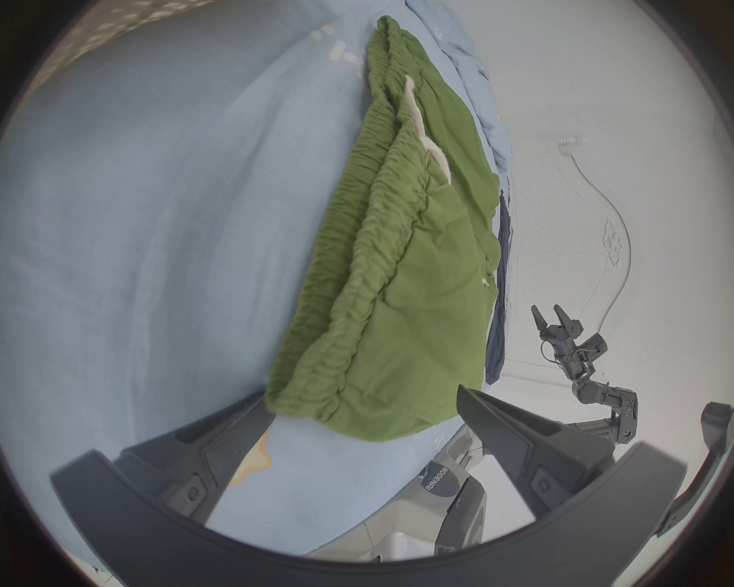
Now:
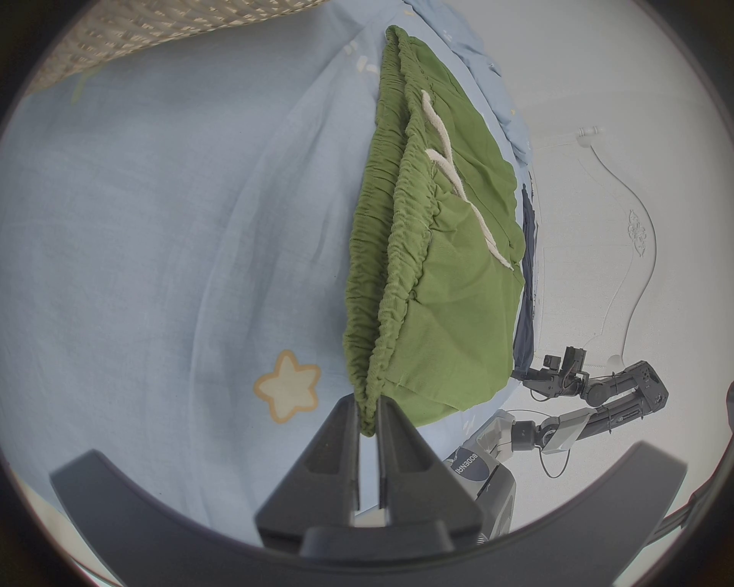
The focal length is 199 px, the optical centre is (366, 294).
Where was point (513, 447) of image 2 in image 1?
[484, 452]
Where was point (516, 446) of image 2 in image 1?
[488, 450]
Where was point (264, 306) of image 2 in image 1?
[193, 381]
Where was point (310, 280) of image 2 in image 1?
[245, 344]
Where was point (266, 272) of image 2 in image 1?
[188, 343]
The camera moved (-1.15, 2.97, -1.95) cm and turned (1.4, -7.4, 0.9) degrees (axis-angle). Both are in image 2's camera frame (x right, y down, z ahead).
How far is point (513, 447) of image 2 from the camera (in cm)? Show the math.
Same point in image 1: (484, 452)
Lens distortion: too large to triangulate
Estimated depth ≈ 36.4 cm
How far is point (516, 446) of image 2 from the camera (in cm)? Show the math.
Same point in image 1: (488, 450)
Lens distortion: too large to triangulate
Estimated depth ≈ 36.0 cm
